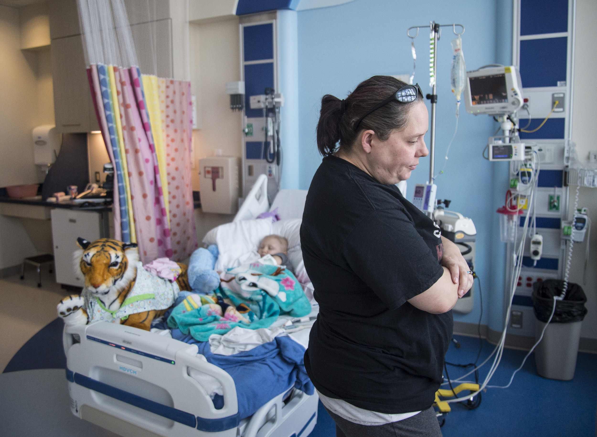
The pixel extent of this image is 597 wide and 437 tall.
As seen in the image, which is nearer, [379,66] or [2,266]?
[379,66]

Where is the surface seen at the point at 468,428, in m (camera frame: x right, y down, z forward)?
(0.84, 1.04, 2.16)

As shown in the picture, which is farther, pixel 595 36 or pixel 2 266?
pixel 2 266

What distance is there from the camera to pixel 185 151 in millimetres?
3543

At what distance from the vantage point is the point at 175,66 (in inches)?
134

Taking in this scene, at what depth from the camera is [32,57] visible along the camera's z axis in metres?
4.99

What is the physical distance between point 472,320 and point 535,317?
1.34 feet

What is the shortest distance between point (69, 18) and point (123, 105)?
6.53 feet

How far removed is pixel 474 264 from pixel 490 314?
358mm

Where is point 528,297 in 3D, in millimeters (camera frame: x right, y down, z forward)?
(1552, 531, 2928)

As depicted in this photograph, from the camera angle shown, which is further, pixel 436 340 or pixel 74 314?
pixel 74 314

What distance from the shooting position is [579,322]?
2512 millimetres

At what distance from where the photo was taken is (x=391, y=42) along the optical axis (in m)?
3.18

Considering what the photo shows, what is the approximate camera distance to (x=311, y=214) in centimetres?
94

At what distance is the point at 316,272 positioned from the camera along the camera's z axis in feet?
3.18

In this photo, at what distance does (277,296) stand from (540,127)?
1.99 metres

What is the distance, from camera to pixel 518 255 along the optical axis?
2797 millimetres

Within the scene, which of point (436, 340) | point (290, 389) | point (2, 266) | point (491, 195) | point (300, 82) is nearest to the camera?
point (436, 340)

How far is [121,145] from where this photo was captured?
2.92 metres

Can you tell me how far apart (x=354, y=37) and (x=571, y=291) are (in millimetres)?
2299

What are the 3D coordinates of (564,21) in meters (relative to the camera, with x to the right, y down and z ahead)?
(1.61, -1.19, 2.63)

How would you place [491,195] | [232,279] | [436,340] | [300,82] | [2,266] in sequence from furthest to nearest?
[2,266] → [300,82] → [491,195] → [232,279] → [436,340]

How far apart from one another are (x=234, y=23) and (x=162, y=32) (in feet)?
2.75
